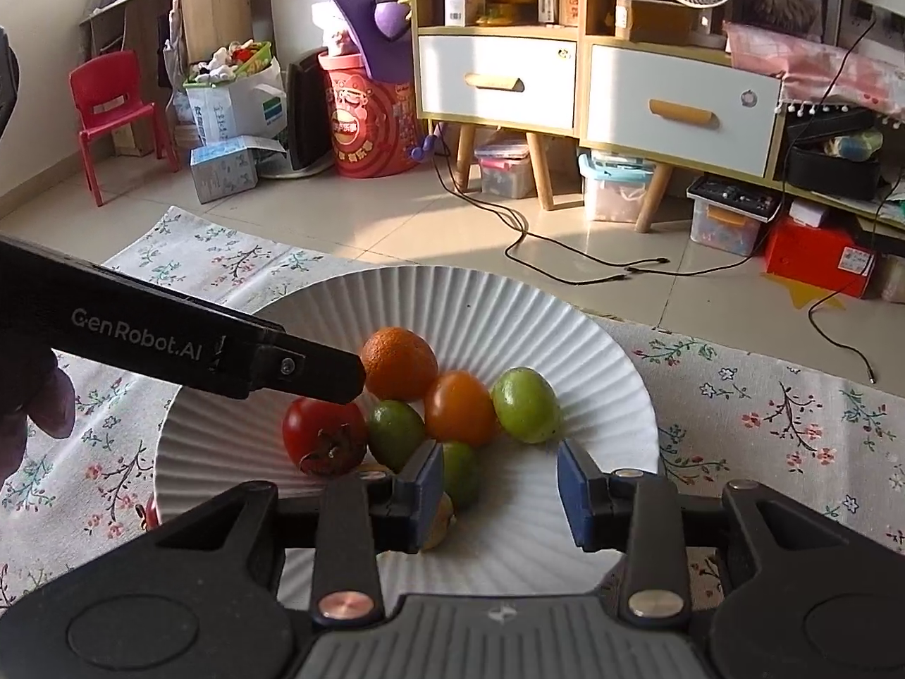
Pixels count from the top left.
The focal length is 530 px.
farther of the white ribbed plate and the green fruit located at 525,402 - The white ribbed plate
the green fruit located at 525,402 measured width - 1 inch
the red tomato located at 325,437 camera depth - 7 inches
